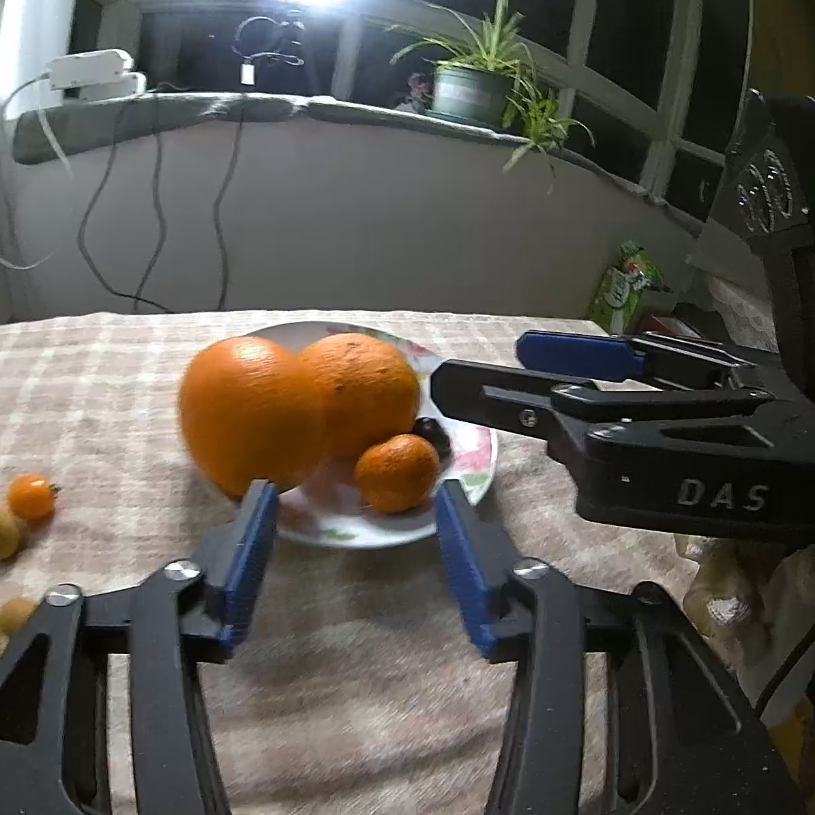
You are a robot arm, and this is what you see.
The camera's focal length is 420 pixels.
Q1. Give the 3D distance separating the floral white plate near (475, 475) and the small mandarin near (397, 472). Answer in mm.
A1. 52 mm.

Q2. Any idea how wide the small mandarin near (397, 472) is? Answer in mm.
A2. 40 mm.

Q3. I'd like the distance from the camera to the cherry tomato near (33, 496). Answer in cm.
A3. 16.2 cm.

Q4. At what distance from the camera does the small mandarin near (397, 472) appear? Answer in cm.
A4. 18.2 cm.

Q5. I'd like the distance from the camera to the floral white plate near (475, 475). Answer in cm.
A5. 20.9 cm.

